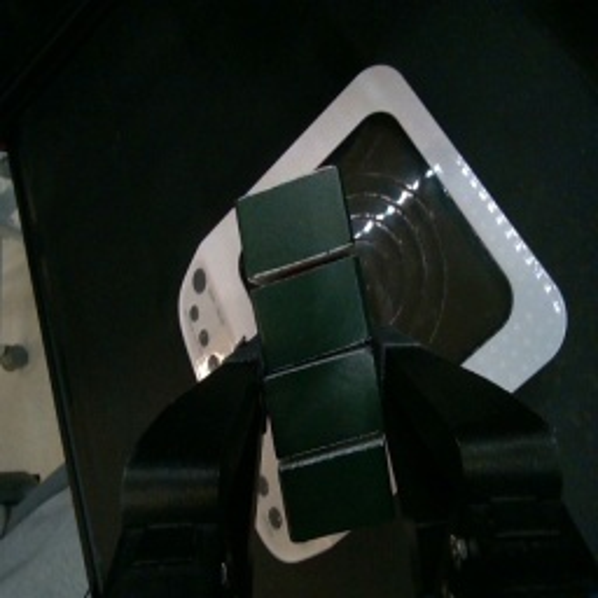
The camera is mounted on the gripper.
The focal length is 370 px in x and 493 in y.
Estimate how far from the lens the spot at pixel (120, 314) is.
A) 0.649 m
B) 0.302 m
B
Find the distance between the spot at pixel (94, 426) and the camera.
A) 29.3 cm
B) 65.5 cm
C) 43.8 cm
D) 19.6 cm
A
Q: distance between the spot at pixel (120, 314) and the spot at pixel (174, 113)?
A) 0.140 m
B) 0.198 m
A
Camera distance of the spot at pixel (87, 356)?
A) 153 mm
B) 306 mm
B
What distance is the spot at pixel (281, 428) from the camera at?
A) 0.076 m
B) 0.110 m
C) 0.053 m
B
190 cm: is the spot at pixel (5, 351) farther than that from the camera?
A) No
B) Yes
A
